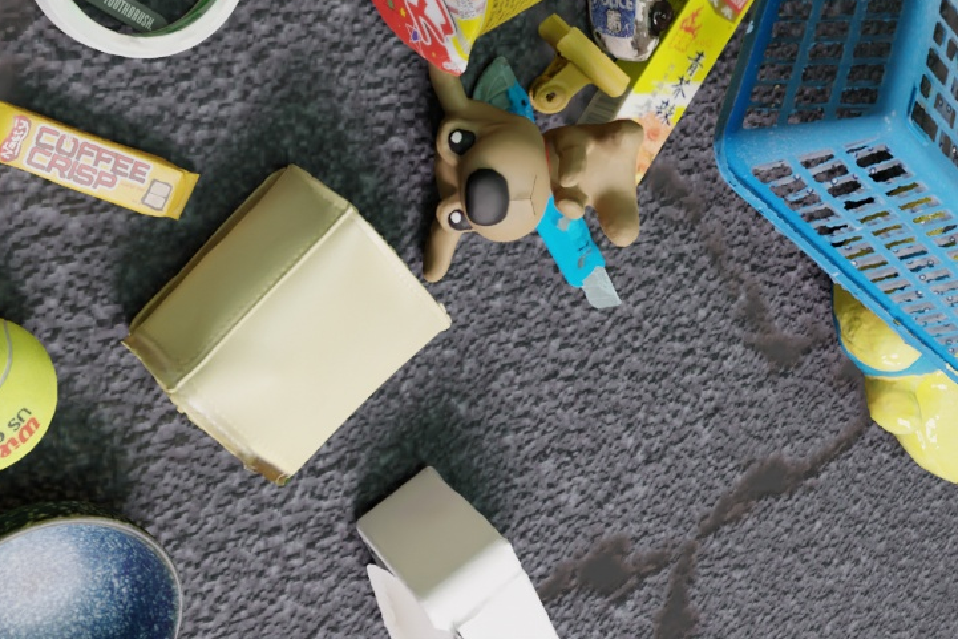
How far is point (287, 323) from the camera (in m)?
0.530
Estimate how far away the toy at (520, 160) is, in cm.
59.9
